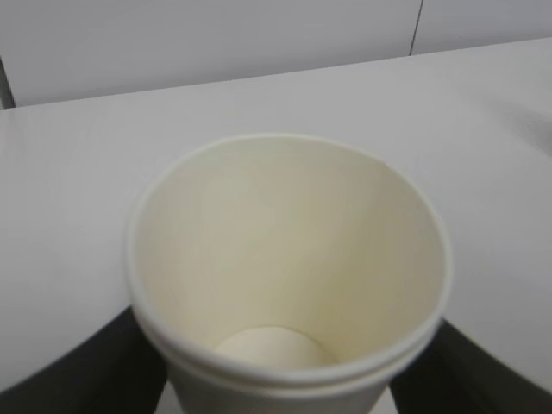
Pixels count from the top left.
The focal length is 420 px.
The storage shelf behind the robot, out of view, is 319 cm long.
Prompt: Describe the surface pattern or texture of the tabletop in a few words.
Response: Plain, smooth and unpatterned

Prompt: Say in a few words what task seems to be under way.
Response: Gripping or moving a cup

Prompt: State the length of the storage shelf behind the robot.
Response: The storage shelf is 319 cm long.

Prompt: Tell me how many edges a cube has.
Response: A cube has 12 edges.

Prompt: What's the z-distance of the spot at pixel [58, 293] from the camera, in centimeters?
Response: 17.3

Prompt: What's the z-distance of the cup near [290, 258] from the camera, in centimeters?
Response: 13.9

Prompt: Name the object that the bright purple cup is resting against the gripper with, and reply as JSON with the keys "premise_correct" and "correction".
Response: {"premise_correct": false, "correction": "The cup is cream or off-white, not bright purple."}

